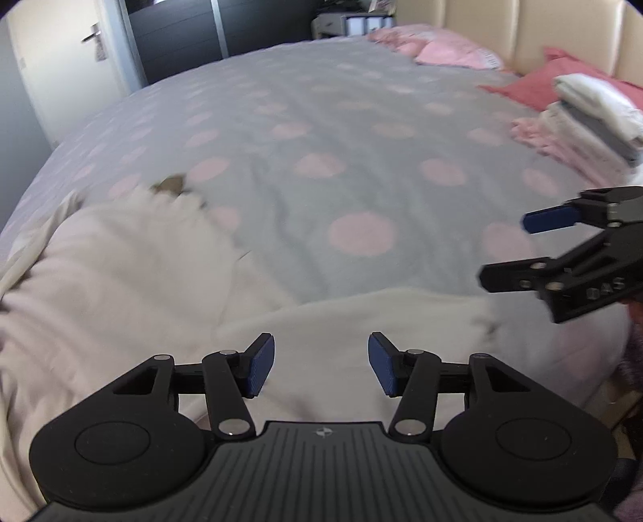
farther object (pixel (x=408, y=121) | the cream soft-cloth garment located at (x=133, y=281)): pixel (x=408, y=121)
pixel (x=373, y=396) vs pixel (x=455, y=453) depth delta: 17.2 cm
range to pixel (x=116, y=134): 70.1 cm
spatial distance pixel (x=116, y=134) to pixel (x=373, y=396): 98.1 cm
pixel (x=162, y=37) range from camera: 155.1 cm
